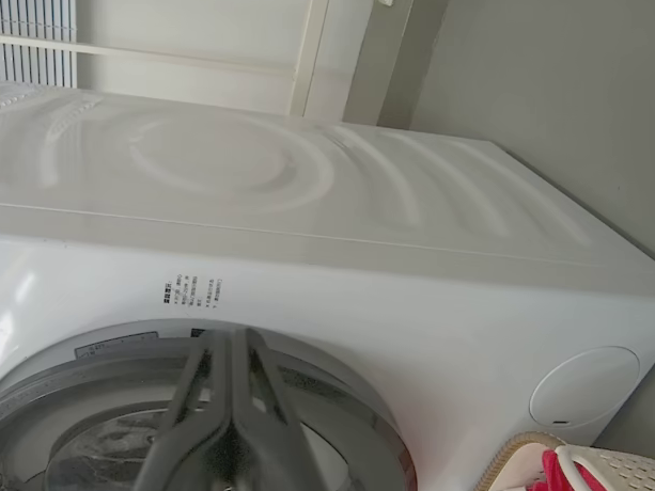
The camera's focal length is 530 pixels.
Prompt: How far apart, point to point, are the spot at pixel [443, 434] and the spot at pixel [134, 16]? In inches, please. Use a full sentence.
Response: The spot at pixel [134, 16] lies at a distance from the spot at pixel [443, 434] of about 42.9 inches.

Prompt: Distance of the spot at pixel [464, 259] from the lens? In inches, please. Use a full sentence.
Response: The spot at pixel [464, 259] appears at a camera distance of 18.9 inches.

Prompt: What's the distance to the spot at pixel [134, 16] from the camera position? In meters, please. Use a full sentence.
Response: In this image, the depth of the spot at pixel [134, 16] is roughly 1.169 meters.

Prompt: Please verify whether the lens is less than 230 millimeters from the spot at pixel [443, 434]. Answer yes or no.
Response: No.

